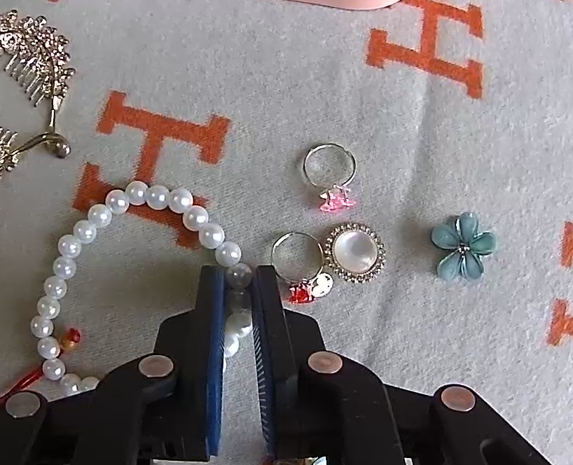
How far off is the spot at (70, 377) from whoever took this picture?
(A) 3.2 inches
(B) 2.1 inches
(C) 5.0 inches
(C)
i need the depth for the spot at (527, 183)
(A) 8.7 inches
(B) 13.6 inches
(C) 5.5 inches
(C)
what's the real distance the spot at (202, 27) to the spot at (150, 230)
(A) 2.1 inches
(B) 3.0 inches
(B)
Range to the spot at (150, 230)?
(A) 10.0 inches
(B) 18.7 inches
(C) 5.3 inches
(C)
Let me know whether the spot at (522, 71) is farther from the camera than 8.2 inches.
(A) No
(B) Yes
(A)
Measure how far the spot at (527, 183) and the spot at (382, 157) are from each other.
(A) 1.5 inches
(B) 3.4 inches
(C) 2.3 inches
(C)
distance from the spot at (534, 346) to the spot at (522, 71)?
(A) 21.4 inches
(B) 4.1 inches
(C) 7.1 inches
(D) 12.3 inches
(B)
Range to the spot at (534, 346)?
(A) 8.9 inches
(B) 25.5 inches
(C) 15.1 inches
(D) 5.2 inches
(D)
